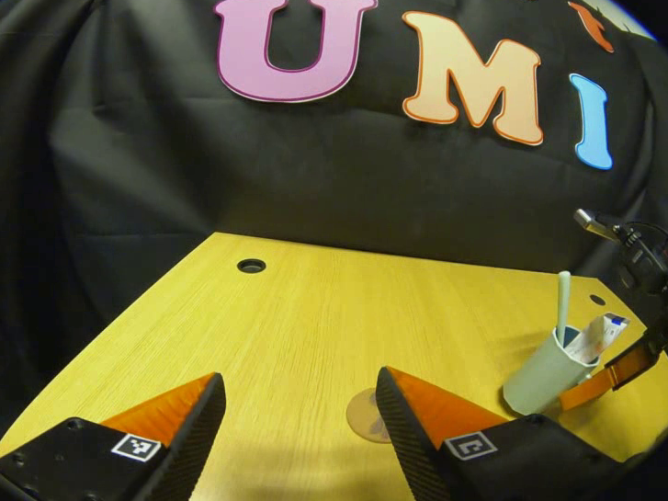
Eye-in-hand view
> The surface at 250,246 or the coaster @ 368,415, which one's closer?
the coaster @ 368,415
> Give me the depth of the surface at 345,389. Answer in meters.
0.292 meters
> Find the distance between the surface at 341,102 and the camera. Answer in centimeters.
48.4 centimeters
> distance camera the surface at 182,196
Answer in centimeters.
56.5 centimeters
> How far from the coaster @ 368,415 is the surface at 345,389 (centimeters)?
4.7 centimeters
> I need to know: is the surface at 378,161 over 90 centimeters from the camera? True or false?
false
